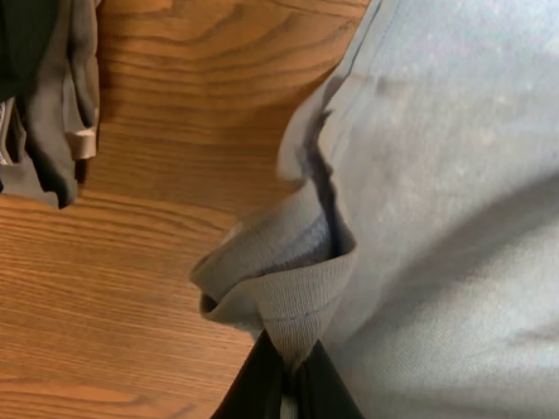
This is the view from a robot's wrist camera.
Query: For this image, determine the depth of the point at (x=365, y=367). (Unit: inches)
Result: 11.0
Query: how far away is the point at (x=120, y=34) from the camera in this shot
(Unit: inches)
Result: 9.2
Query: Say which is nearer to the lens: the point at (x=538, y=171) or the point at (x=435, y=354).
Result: point at (x=538, y=171)
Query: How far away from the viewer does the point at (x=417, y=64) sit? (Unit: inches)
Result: 8.9
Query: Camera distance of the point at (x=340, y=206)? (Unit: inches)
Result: 10.0
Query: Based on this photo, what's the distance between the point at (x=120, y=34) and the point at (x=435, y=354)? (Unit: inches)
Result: 11.0
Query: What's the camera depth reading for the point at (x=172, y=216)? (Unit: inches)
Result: 10.6
